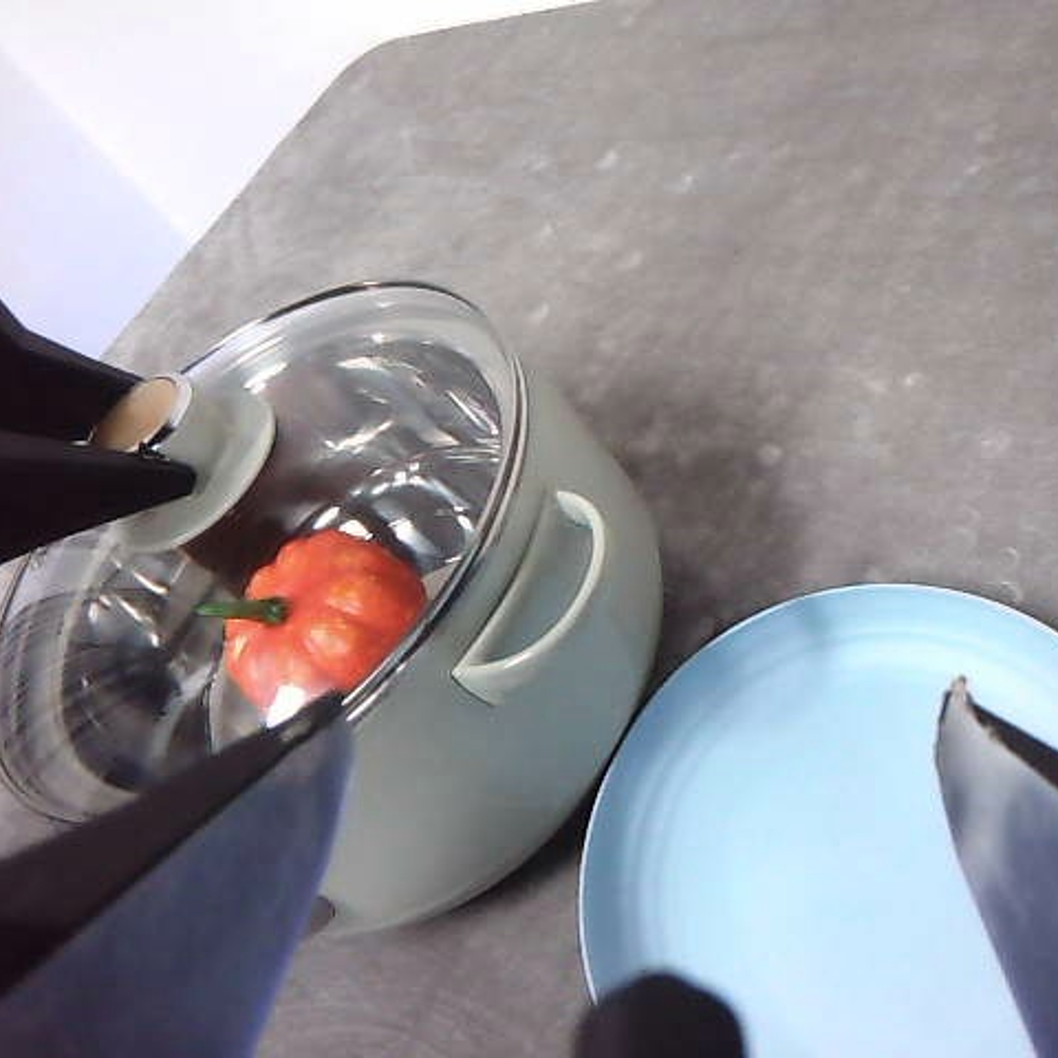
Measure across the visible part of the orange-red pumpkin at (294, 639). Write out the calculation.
Actual size ~ 7.7 cm
Opposite edges: (241, 693), (386, 548)
Size in pixels = sqrt((386 - 241)**2 + (693 - 548)**2) = 205 px
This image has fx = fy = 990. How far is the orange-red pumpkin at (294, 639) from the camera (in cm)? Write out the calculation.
Distance = focal length * actual size / size in pixels = 990 * 7.7 / 205 = 37.2 cm
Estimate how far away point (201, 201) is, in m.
1.281
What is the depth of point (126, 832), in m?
0.089
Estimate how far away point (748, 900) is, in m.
0.352
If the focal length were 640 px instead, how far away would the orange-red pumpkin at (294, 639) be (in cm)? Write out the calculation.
Distance = focal length * actual size / size in pixels = 640 * 7.7 / 205 = 24.0 cm
